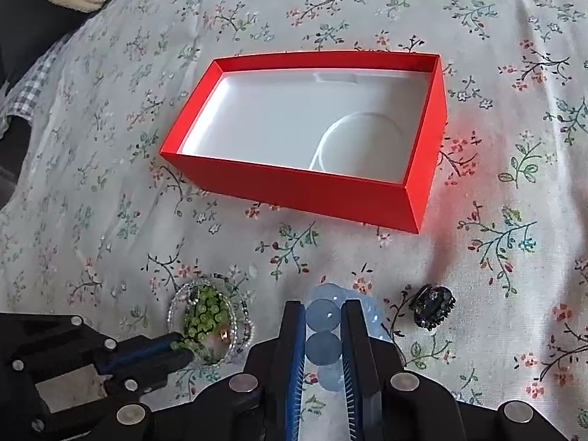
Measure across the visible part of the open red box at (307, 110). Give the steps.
Actual size ≈ 10.8 cm
Edge pixels: (288, 208), (320, 51)
Apparent size = √((320 - 288)² + (208 - 51)²) = 160 px
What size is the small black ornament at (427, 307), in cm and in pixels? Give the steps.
Actual size ≈ 2.4 cm
Edge pixels: (414, 321), (448, 289)
Apparent size = √((448 - 414)² + (321 - 289)²) = 47 px
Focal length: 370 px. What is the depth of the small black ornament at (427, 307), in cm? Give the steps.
Depth = focal length × actual size / apparent size = 370 × 2.4 / 47 = 18.9 cm
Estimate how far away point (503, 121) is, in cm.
21.8
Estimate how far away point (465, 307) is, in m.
0.182
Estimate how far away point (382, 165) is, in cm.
19.8
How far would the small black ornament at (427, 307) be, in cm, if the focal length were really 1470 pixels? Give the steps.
Depth = focal length × actual size / apparent size = 1470 × 2.4 / 47 = 75.1 cm
